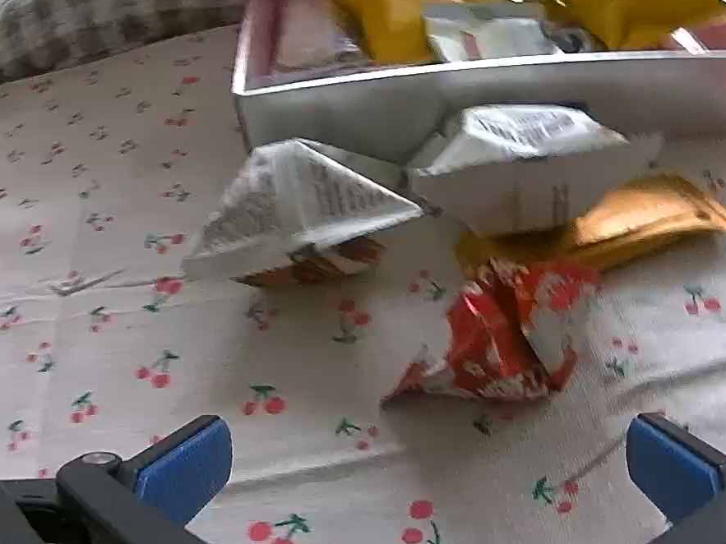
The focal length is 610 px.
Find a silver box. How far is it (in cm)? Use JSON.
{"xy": [515, 96], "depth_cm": 23.6}
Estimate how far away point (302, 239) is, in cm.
19.2
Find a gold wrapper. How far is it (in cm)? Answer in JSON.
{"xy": [646, 220], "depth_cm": 21.2}
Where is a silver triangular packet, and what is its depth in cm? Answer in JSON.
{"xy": [302, 204], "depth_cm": 19.5}
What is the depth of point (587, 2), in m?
0.269
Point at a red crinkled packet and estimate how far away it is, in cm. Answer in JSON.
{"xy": [498, 335], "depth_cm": 16.3}
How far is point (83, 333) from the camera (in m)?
0.207
